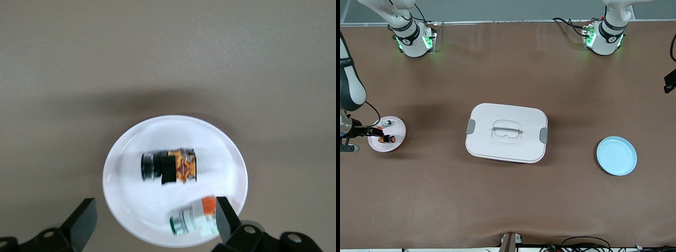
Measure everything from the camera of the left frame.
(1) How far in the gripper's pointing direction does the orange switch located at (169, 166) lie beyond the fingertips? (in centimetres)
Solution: Approximately 7.8 cm
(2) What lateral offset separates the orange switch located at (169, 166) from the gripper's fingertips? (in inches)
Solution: 0.5 in right
